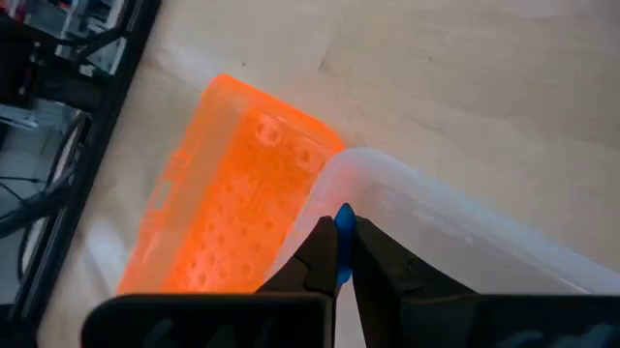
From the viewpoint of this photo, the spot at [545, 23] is 0.13 m away.
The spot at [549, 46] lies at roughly 0.13 m from the camera.
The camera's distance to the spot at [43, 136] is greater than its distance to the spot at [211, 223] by 2.67 m.
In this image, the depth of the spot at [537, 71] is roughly 0.13 m.
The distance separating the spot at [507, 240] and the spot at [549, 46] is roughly 0.08 m.
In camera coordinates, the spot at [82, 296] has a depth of 0.37 m.
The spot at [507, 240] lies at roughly 0.13 m from the camera.
